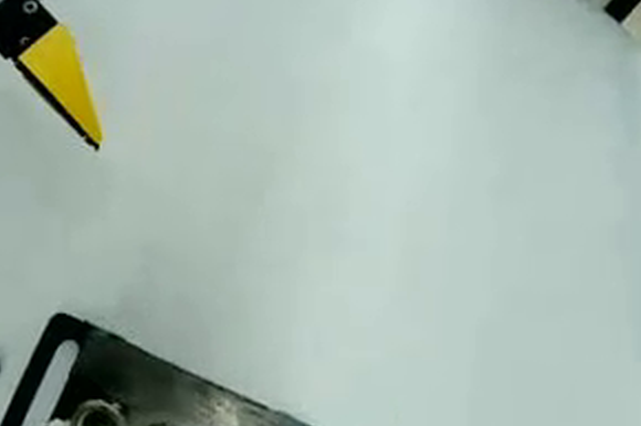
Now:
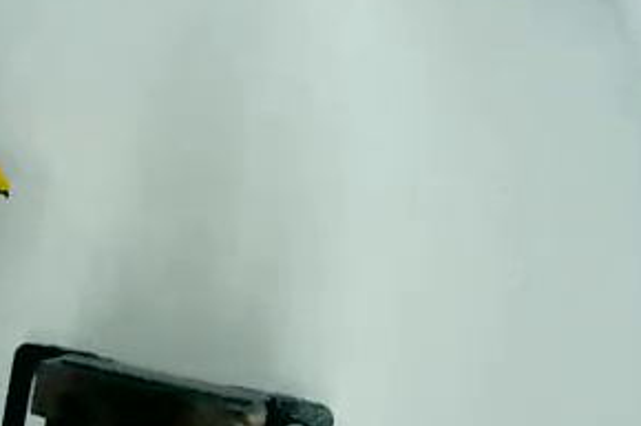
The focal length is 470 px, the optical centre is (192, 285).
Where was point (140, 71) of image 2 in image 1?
[220, 94]
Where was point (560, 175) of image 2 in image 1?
[558, 278]
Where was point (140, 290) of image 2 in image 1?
[178, 289]
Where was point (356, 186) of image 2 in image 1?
[385, 246]
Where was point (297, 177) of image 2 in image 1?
[336, 225]
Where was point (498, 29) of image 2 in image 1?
[536, 138]
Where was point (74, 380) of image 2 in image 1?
[114, 352]
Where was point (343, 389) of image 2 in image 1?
[335, 418]
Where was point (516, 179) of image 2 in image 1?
[520, 273]
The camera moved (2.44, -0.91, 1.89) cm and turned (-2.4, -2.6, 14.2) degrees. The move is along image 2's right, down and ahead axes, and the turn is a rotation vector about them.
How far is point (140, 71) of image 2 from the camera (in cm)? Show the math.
In image 1: (220, 94)
Lens distortion: too large to triangulate
Depth: about 21.6 cm
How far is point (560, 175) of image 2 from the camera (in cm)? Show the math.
In image 1: (558, 278)
Lens distortion: too large to triangulate
Depth: about 18.5 cm
